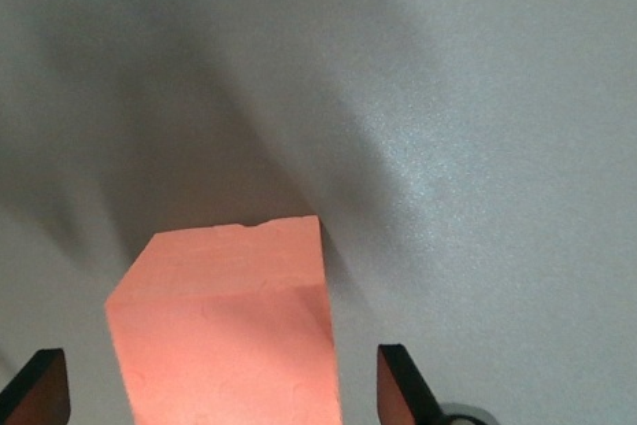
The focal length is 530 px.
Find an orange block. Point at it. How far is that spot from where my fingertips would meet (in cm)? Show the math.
Where the fingertips would meet: pixel (223, 385), depth ≈ 16.4 cm
Orange block: pixel (219, 313), depth ≈ 14.6 cm
Ahead = object depth − fingertip depth = 14.6 − 16.4 = -1.8 cm
Right of the fingertips ≈ 0.0 cm
Down from the fingertips ≈ -2.7 cm
Distance = √(ahead² + right² + down²) = √((-1.8)² + 0.0² + (-2.7)²) = 3.2 cm
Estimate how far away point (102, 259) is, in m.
0.212
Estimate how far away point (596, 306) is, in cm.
20.1
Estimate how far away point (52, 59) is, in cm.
19.6
